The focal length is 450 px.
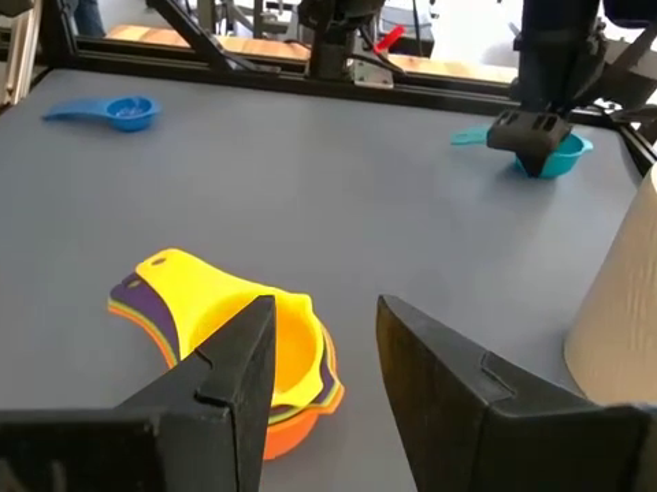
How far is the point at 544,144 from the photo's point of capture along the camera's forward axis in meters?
0.44

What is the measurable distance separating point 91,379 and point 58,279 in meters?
0.10

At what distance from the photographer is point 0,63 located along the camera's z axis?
2.147 ft

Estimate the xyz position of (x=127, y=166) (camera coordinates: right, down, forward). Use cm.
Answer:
(-21.6, -8.6, 46.7)

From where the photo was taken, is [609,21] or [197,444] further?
[609,21]

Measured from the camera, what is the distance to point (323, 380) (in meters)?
0.22

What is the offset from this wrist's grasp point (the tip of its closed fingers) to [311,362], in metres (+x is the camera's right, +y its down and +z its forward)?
(-0.011, 0.040, 0.116)

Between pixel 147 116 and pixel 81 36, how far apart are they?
0.27m

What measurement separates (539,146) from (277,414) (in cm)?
36.6

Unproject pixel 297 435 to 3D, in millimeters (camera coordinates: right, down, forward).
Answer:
(-17, 100, 234)

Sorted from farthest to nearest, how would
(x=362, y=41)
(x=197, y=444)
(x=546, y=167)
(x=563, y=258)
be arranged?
(x=362, y=41) → (x=546, y=167) → (x=563, y=258) → (x=197, y=444)

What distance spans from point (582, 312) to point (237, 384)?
306 mm

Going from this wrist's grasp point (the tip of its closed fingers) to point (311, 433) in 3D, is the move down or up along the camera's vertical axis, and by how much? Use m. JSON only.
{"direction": "down", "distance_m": 0.095}

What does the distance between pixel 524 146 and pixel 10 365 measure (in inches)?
18.43

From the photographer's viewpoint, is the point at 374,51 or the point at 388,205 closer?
the point at 388,205

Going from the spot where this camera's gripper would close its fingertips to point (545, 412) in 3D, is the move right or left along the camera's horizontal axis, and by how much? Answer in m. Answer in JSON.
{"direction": "right", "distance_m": 0.026}

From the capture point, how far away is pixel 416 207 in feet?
1.51

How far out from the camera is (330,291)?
0.36 metres

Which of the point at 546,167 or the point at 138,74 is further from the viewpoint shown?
the point at 138,74

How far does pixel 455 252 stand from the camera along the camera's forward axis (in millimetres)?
412

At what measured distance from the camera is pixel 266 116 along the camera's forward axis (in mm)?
582

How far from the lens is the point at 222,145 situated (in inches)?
20.37

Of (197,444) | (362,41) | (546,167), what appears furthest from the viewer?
(362,41)

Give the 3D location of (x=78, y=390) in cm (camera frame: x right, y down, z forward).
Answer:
(-15.9, 9.2, 27.2)

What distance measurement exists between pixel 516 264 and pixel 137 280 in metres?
0.32

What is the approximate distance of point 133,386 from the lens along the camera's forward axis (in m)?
0.28

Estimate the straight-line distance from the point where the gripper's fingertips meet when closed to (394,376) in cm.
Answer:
2.1
